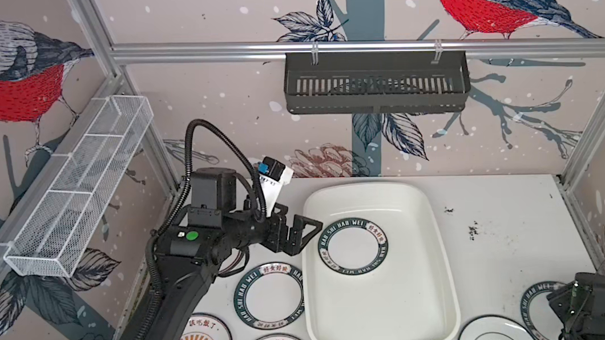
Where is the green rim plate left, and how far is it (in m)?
(269, 296), 1.009 m
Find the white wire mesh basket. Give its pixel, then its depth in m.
(62, 223), 0.738 m
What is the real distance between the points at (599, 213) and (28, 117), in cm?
132.2
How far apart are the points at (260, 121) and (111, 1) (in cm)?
41.2
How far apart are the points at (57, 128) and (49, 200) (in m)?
0.180
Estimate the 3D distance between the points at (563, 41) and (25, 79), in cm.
109.1
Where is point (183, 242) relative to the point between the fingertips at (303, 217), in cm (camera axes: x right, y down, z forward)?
-13.3, 3.3, -22.8
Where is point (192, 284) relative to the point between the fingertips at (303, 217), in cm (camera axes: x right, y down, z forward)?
-11.0, 8.3, -25.9
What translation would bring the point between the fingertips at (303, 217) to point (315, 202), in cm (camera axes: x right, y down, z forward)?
-0.2, -3.8, 30.7
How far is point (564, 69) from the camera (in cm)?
100.9
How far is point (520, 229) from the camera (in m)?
1.125
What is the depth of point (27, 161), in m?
0.740
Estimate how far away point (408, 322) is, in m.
0.929
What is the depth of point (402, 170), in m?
1.254
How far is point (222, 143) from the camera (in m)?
0.656
